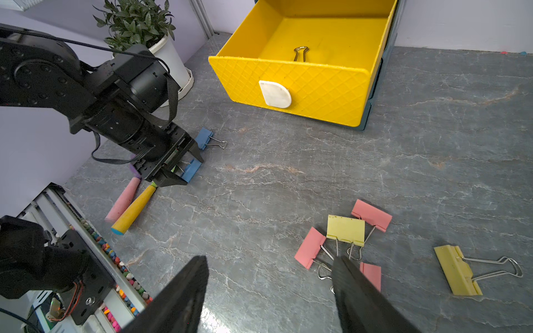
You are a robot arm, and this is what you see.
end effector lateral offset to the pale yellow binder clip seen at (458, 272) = Right: 22.9 centimetres
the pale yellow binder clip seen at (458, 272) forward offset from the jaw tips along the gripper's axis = 8.6 centimetres
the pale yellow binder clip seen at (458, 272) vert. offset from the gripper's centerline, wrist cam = Down: 12.5 centimetres
